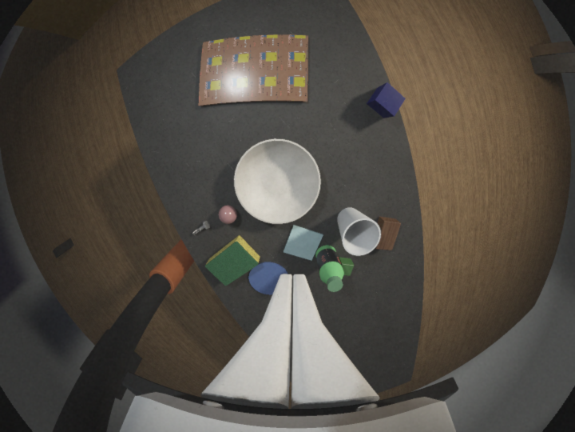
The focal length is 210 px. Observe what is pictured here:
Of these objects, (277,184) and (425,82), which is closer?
(277,184)

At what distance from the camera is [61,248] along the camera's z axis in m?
1.17

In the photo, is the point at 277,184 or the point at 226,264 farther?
the point at 226,264

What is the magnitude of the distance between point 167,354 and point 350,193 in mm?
2785

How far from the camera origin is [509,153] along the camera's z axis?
99.1 cm

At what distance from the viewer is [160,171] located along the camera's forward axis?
0.42 metres

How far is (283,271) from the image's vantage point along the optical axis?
502 millimetres

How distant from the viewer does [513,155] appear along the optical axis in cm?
99.3

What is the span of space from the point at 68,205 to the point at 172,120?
79.89 inches

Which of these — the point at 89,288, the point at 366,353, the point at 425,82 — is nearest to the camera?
the point at 366,353

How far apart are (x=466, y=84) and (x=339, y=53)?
1.40 meters

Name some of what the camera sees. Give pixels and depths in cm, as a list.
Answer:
- bolt (202, 227): 45.2 cm
- sponge (232, 261): 45.8 cm
- bowl (277, 181): 42.4 cm
- block (386, 101): 32.1 cm
- bottle (330, 267): 39.9 cm
- tile (303, 242): 47.3 cm

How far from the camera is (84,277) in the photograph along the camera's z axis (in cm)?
149.3

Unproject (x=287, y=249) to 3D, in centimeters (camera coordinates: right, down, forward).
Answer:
(-0.1, 7.7, 47.9)

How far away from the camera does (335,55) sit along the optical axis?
1.088 feet

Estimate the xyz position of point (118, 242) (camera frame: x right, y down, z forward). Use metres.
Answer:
(-1.389, 0.213, 1.303)

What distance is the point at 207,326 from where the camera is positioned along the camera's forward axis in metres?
1.58

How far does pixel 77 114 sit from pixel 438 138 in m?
2.72
